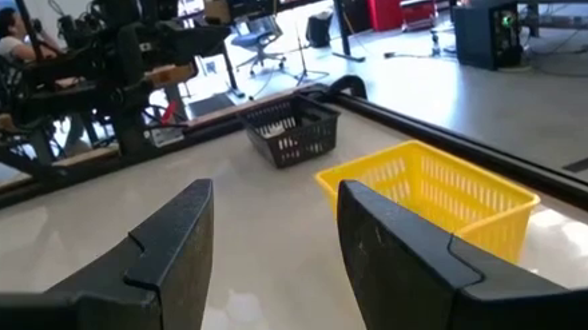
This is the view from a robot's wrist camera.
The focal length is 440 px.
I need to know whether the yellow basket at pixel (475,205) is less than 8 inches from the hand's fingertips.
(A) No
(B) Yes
A
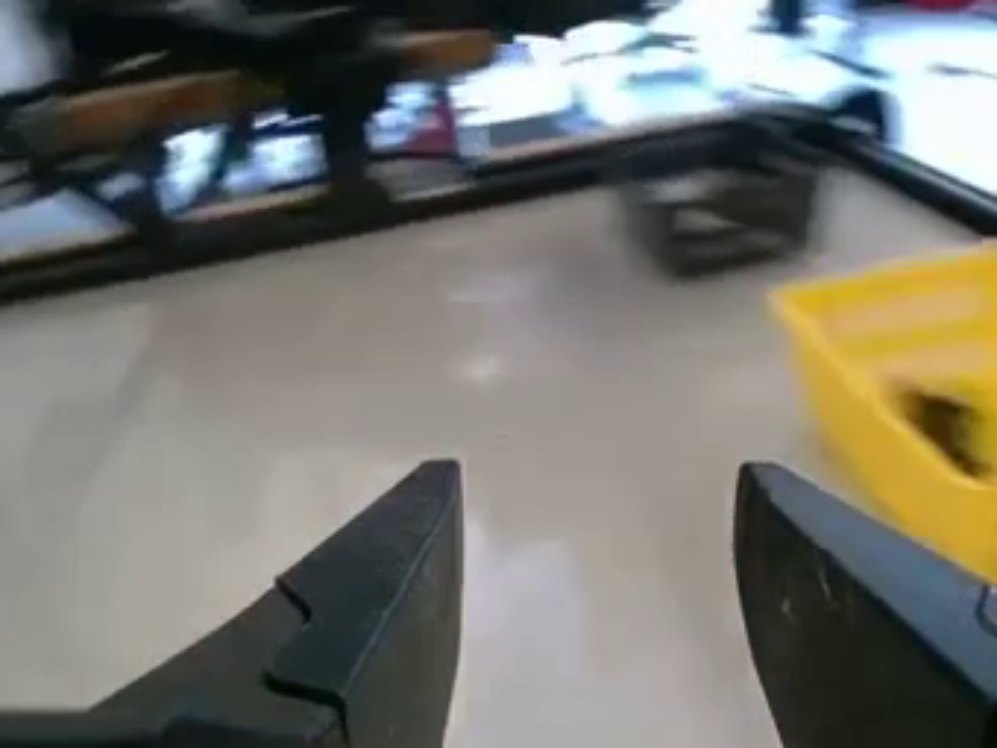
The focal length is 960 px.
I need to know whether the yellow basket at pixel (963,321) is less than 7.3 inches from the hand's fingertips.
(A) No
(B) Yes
A
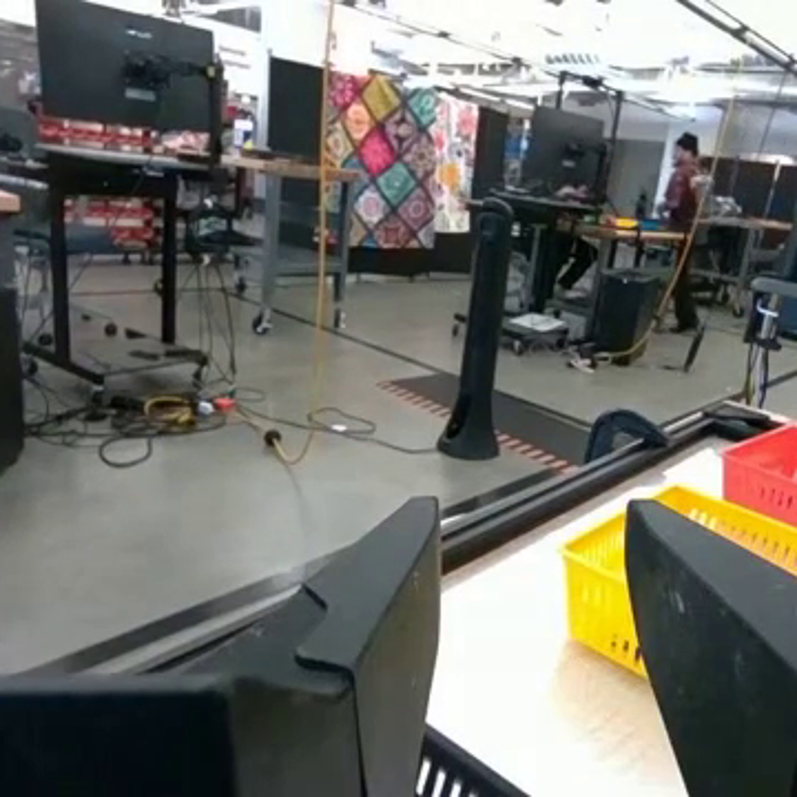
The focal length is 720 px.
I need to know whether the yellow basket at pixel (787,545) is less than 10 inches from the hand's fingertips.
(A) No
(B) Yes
A
